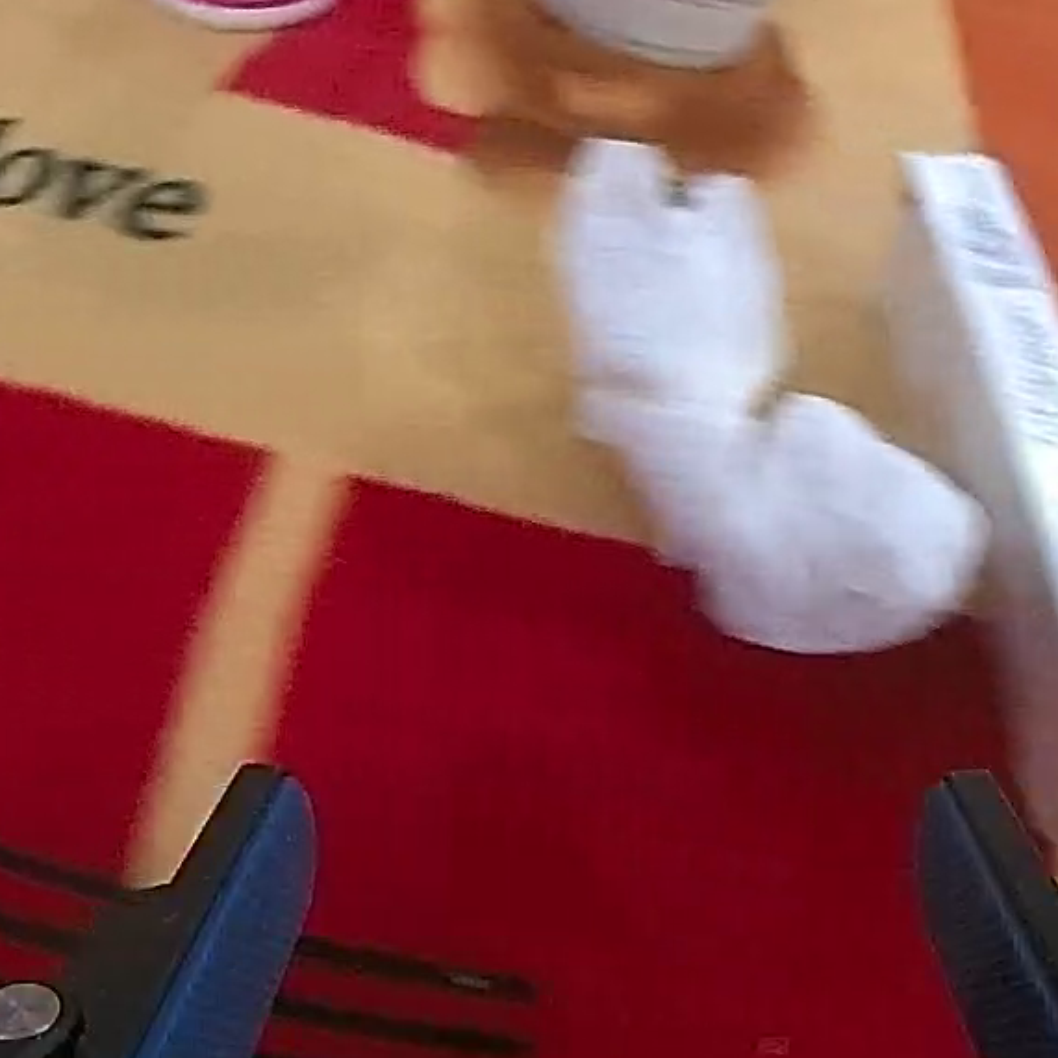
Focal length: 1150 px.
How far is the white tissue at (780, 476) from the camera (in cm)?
17.2
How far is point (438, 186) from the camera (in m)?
0.223
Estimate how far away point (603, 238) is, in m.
0.168
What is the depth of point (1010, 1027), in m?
0.087
